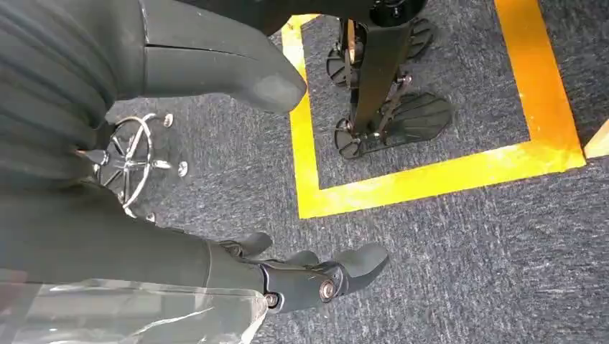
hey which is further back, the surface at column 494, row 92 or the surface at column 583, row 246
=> surface at column 494, row 92
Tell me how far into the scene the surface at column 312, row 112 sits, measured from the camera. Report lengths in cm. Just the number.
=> 80
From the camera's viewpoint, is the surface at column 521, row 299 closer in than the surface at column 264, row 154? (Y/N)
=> Y
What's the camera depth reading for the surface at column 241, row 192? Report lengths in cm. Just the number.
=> 87
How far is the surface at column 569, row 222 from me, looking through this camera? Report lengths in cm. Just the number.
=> 50
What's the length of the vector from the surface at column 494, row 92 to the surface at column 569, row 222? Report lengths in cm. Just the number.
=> 26
